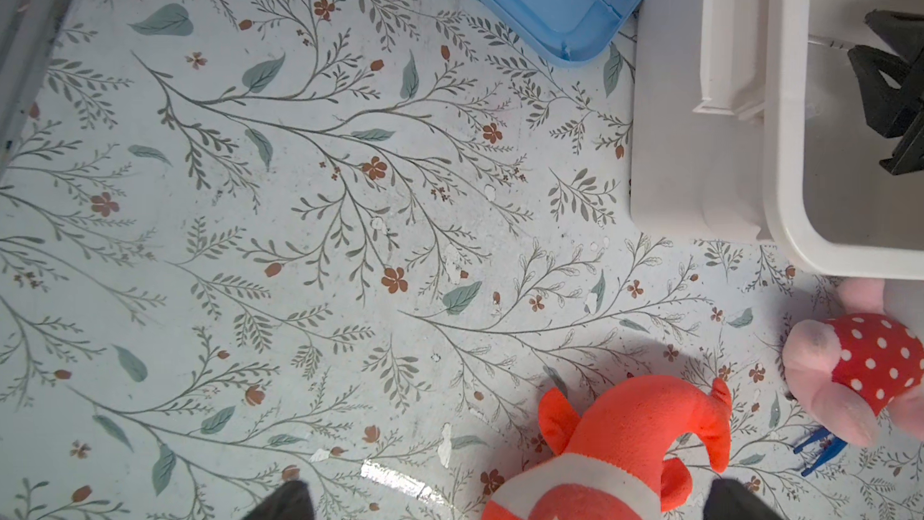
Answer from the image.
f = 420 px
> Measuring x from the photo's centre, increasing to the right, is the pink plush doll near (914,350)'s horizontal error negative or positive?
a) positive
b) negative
a
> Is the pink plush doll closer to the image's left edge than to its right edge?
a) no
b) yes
a
